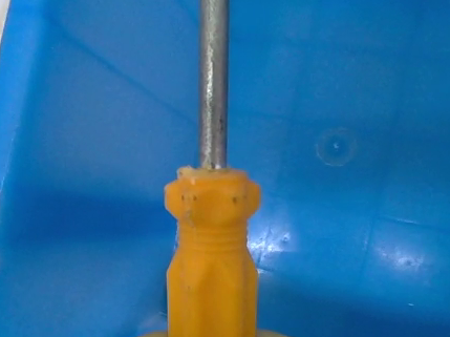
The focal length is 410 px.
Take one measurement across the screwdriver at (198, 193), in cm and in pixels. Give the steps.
Real size ≈ 1.8 cm
Opposite edges: (165, 193), (259, 193)
Size in the image = 259 − 165 = 94 px
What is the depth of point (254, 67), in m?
0.19
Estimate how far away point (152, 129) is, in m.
0.15
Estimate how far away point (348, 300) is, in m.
0.17
